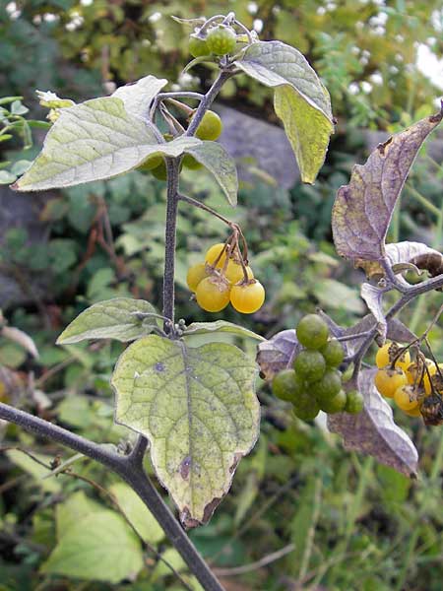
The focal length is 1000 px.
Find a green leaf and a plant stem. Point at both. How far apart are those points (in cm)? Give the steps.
Green leaf: at (190, 416), depth ≈ 22.0 cm
Plant stem: at (170, 242), depth ≈ 23.5 cm
Gap across the image ≈ 3.9 cm
Depth gap = 23.5 - 22.0 = 1.5 cm
Distance = sqrt(gap across the image^2 + depth gap^2) = sqrt(3.9^2 + 1.5^2) = 4.2 cm
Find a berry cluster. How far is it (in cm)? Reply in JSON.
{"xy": [316, 374], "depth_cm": 23.2}
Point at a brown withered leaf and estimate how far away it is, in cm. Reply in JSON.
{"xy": [375, 430], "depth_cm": 26.0}
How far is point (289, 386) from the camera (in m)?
0.236
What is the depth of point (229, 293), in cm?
25.1
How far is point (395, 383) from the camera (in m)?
0.249
